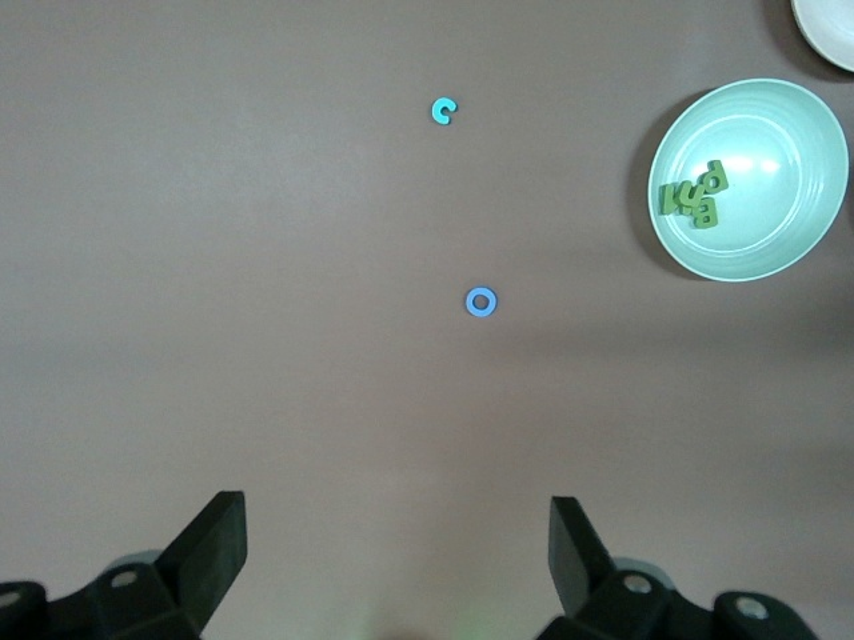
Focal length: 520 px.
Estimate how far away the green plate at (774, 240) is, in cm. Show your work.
Real size: about 19.7 cm
Opposite edges: (747, 80), (747, 280)
Size in pixels = 280 - 80 = 200 px
Distance from the camera = focal length * real size / size in pixels = 520 * 19.7 / 200 = 51.2 cm
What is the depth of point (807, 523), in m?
0.629
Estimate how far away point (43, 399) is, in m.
0.613
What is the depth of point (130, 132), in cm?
54.0
